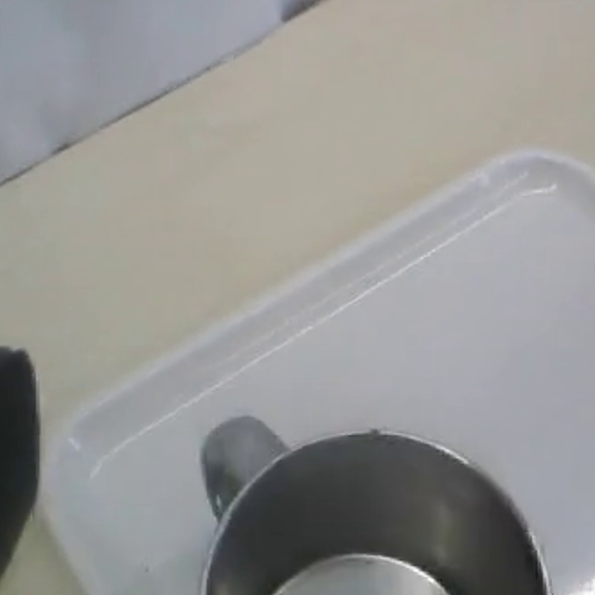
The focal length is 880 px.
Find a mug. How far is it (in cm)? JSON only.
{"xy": [374, 568], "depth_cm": 28.6}
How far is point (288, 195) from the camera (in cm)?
39.0
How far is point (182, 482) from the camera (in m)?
0.302
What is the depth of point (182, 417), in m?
0.318
